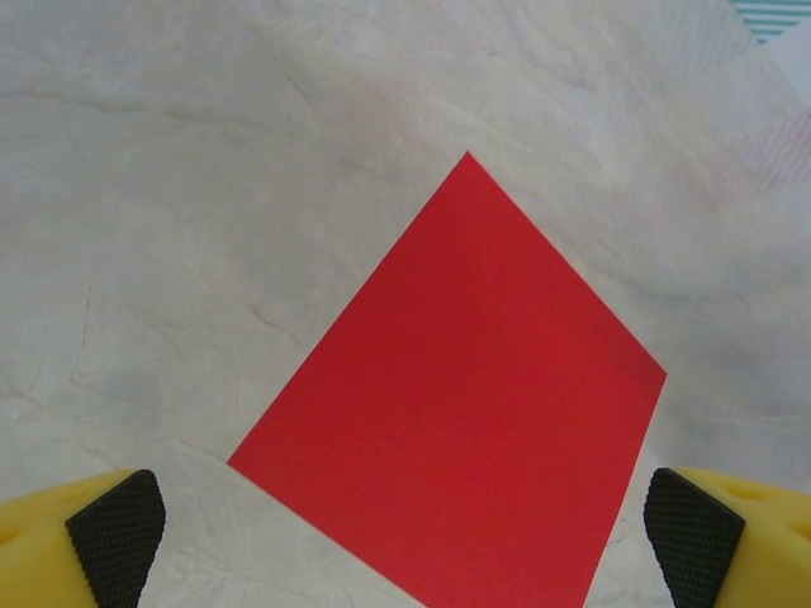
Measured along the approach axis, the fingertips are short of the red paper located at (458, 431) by 4.5 in.
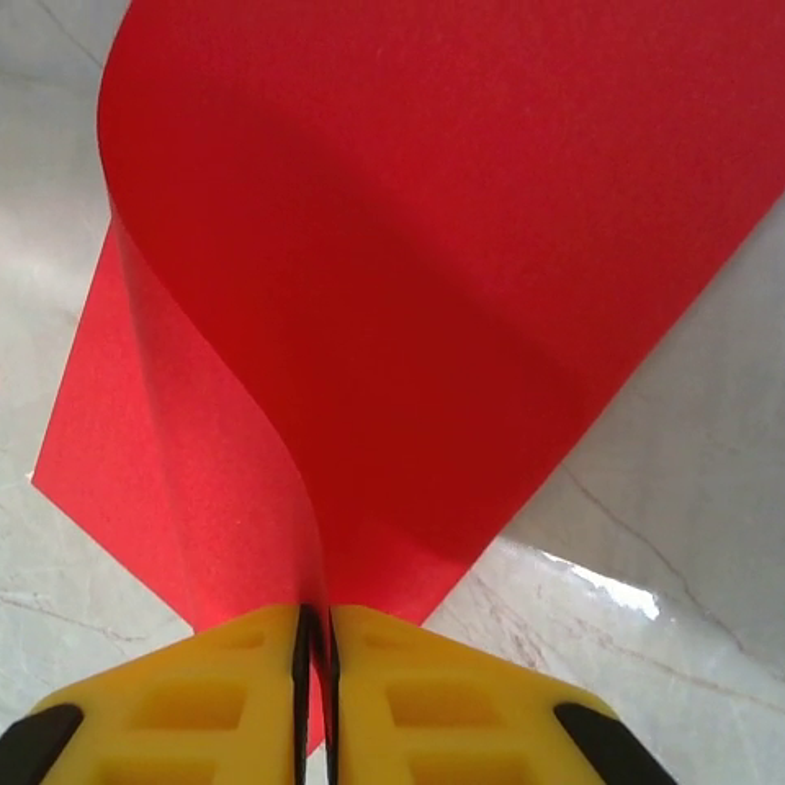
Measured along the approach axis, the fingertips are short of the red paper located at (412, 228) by 1.3 in.
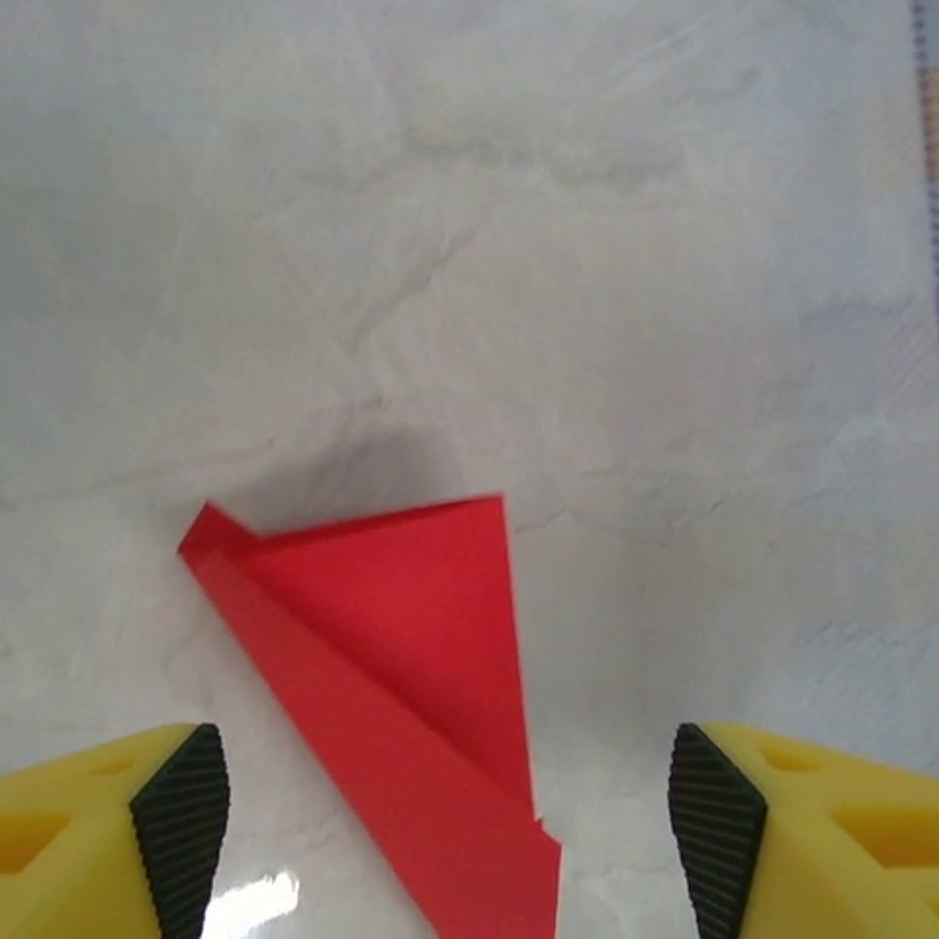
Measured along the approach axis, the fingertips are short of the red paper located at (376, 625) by 3.1 in.
